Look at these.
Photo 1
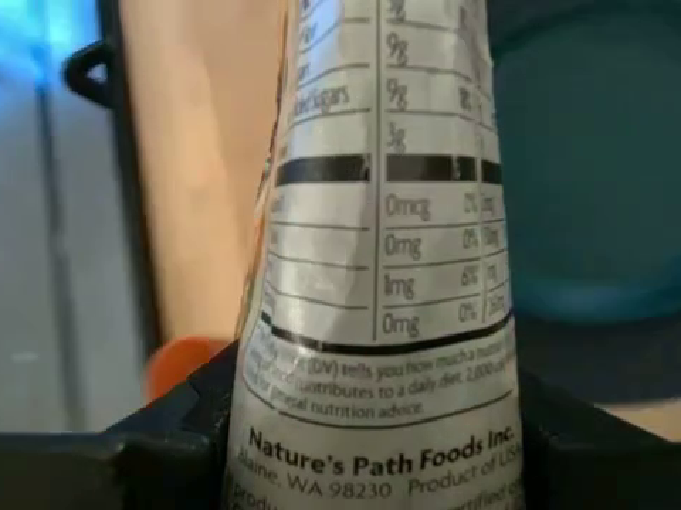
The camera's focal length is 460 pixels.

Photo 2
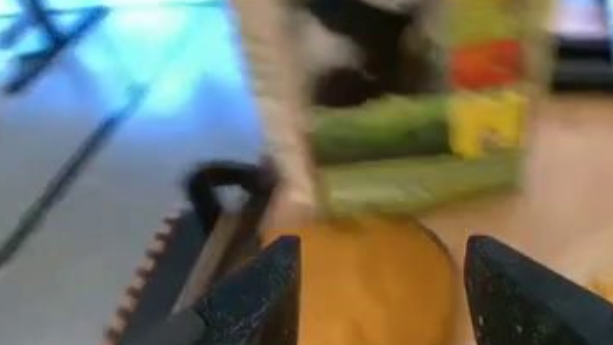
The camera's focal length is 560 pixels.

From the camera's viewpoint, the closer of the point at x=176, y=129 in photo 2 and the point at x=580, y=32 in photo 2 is the point at x=580, y=32 in photo 2.
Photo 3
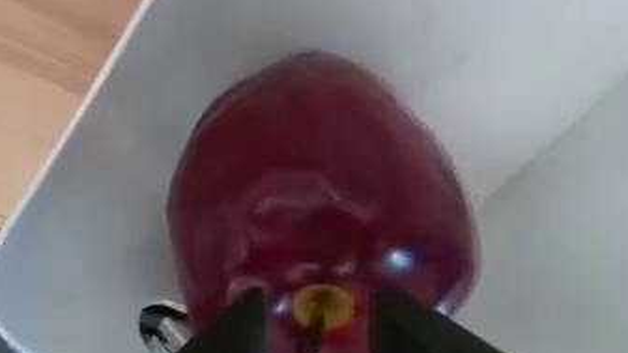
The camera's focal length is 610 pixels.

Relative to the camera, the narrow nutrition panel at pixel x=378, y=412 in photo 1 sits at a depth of 52 mm.
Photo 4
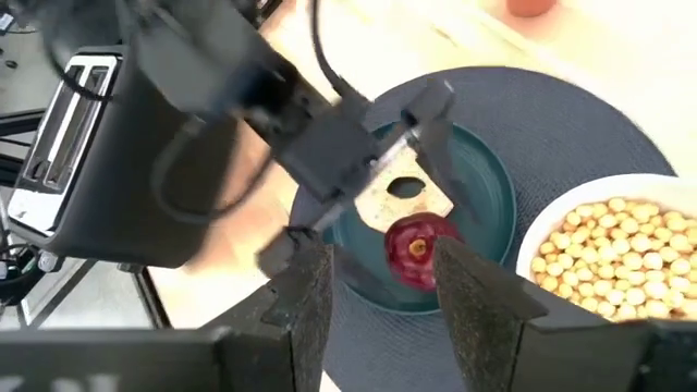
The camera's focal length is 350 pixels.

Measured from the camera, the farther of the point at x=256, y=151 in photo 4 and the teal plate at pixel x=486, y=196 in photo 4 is the point at x=256, y=151 in photo 4.
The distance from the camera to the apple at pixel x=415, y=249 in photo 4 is 286 mm.
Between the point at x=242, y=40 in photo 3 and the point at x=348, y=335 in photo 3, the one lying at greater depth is the point at x=242, y=40 in photo 3.
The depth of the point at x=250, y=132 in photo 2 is 2033 mm.
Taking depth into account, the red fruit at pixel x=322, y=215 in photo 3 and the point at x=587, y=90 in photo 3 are 111 mm apart.
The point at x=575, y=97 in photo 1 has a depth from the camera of 309 mm.
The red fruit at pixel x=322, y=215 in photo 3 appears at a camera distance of 122 mm.
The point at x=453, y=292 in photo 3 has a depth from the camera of 133 mm.
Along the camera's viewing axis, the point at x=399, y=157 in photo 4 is 380 mm out.
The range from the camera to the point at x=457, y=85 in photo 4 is 393 mm.
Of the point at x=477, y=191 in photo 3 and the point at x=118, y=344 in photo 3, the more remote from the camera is the point at x=477, y=191 in photo 3.
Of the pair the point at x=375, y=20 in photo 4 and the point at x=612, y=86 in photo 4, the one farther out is the point at x=375, y=20 in photo 4.
